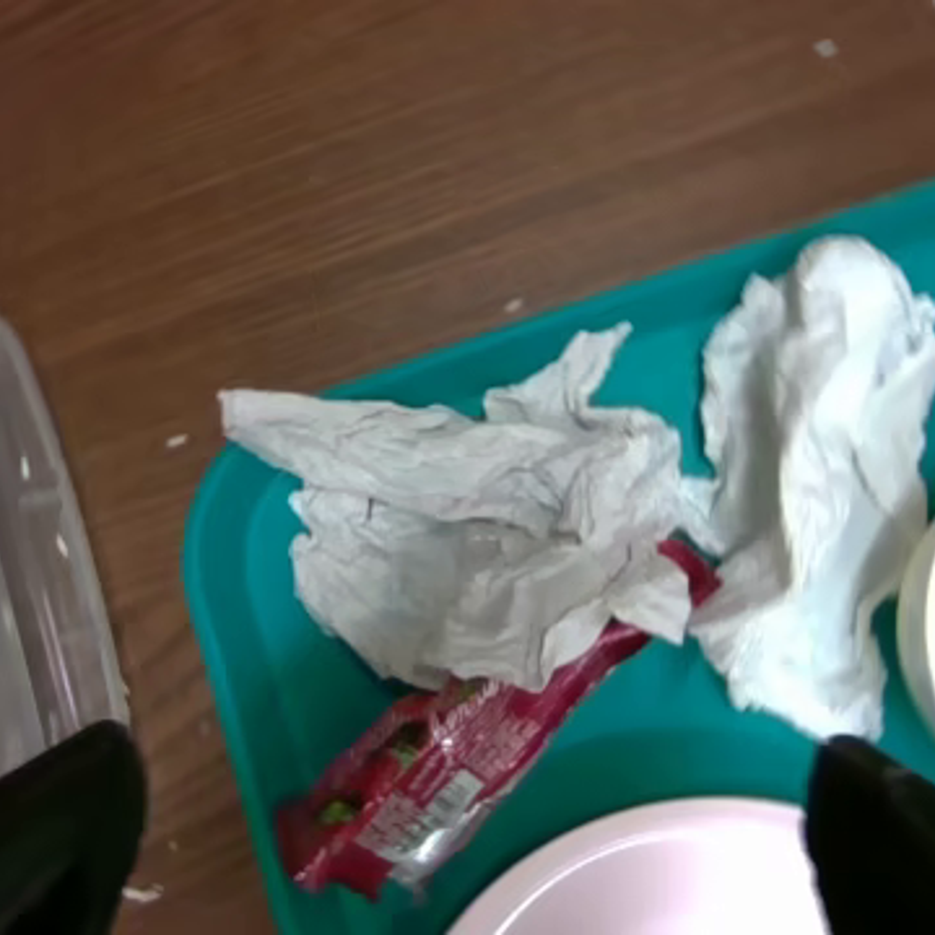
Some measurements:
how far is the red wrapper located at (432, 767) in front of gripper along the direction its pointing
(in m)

0.095 m

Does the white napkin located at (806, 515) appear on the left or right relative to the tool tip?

right

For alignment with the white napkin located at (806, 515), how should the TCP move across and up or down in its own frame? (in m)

right: 0.088 m, down: 0.038 m

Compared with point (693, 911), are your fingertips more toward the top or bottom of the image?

top

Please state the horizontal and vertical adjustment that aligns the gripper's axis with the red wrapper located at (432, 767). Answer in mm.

left: 11 mm, down: 96 mm

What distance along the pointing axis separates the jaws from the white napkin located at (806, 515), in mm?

126 mm

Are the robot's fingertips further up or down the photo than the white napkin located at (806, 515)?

down

